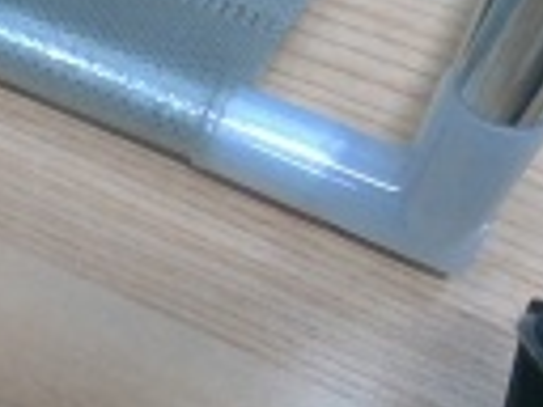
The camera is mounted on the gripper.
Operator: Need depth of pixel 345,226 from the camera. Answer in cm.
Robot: 12.1
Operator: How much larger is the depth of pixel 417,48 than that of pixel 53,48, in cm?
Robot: 2.4
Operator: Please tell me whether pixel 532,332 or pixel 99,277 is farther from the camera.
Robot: pixel 99,277
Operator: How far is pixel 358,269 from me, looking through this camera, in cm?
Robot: 12.2
